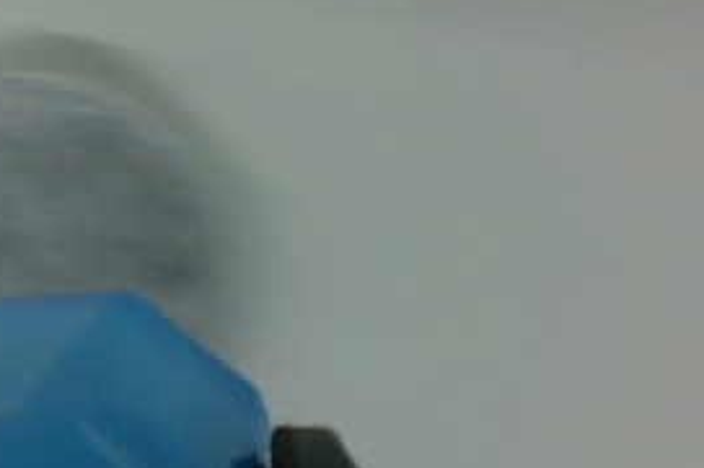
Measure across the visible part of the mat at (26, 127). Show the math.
Real size ≈ 5.2 cm
Opposite edges: (19, 33), (40, 294)
Size in the image = √((40 − 19)² + (294 − 33)²) = 262 px
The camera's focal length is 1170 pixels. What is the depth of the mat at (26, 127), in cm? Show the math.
Distance from the camera = focal length × real size / size in the image = 1170 × 5.2 / 262 = 23.2 cm
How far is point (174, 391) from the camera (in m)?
0.21
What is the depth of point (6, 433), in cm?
18.4
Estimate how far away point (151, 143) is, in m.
0.23
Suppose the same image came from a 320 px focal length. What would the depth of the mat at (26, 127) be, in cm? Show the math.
Distance from the camera = focal length × real size / size in the image = 320 × 5.2 / 262 = 6.4 cm
